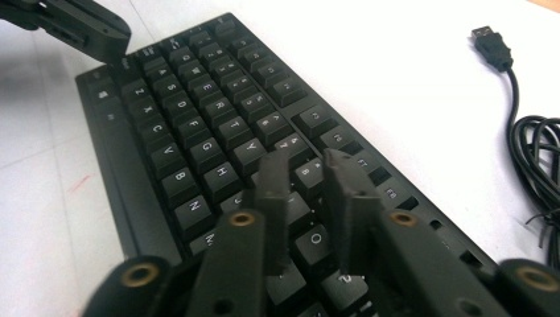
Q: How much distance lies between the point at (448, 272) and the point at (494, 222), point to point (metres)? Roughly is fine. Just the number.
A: 0.12
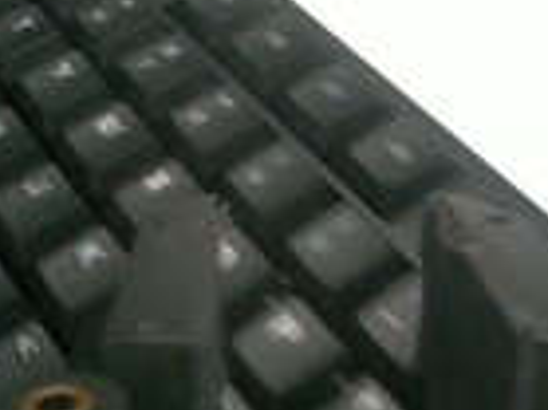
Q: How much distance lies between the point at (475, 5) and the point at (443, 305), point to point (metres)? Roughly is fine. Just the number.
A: 0.15
